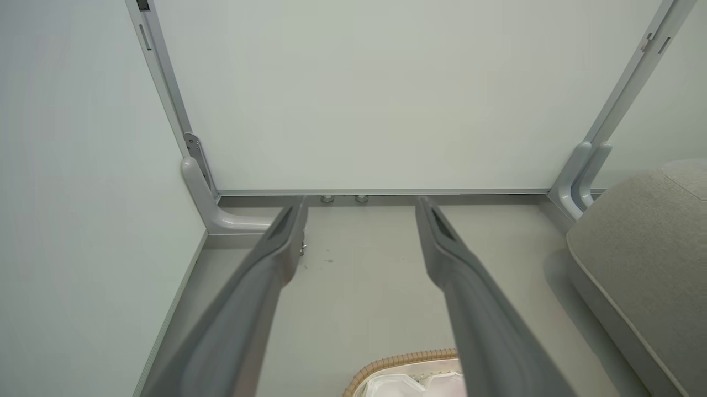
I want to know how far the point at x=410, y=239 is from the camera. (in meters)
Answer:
0.696m
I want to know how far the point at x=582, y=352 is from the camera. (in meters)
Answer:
0.495m
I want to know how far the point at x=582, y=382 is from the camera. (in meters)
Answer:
0.453m
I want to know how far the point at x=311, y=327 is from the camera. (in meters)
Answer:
0.510m
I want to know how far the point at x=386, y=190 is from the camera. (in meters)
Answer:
0.724m
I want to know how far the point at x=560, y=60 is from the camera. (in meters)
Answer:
0.545m
